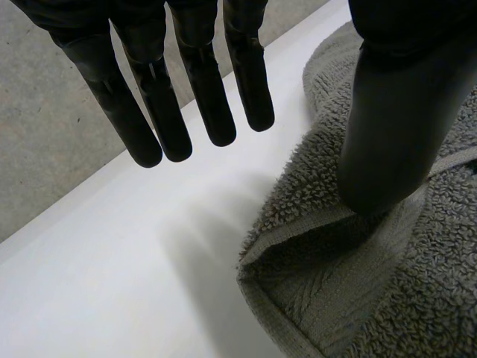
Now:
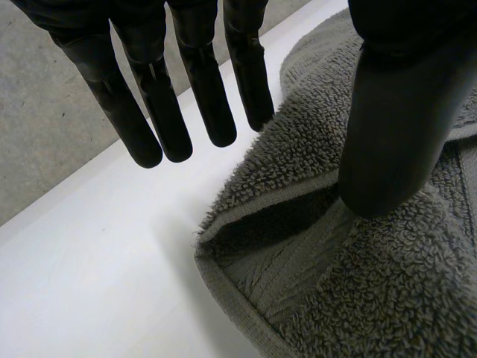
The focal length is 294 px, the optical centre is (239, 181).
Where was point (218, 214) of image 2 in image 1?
[261, 234]
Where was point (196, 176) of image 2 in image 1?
[217, 185]
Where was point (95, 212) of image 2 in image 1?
[112, 220]
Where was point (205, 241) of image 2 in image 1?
[248, 263]
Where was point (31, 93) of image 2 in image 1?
[48, 99]
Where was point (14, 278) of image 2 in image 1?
[32, 286]
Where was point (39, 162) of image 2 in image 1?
[54, 167]
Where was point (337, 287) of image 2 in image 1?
[398, 316]
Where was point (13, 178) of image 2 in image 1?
[29, 183]
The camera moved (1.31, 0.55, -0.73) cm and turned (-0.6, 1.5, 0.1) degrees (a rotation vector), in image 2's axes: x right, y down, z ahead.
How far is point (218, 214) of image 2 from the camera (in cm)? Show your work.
Same point in image 1: (261, 234)
Lens distortion: small
Without the rotation = (261, 234) rotated by (0.6, -1.5, -0.1) degrees = (253, 231)
Disparity in x = 253 - 218 = 35 px
Pixels from centre = 253 - 239 = 14 px
Depth = (focal length * move right - pixels from centre * move ahead) / disparity = (294 * 1.31 - 14 * (-0.73)) / 35 = (385.14 - (-10.22)) / 35 = 395.36 / 35 = 11.3 cm
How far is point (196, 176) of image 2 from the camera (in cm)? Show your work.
Same point in image 1: (217, 185)
Lens distortion: small
Without the rotation = (217, 185) rotated by (0.6, -1.5, -0.1) degrees = (209, 182)
Disparity in x = 209 - 196 = 13 px
Pixels from centre = 209 - 239 = -30 px
Depth = (focal length * move right - pixels from centre * move ahead) / disparity = (294 * 1.31 - (-30) * (-0.73)) / 13 = (385.14 - 21.9) / 13 = 363.24 / 13 = 27.9 cm
